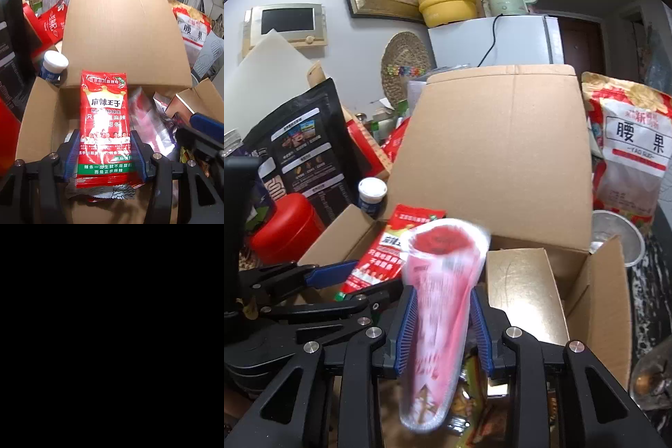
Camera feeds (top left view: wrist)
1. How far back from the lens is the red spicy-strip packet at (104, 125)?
11.8 cm
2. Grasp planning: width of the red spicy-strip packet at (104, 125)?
4.9 cm
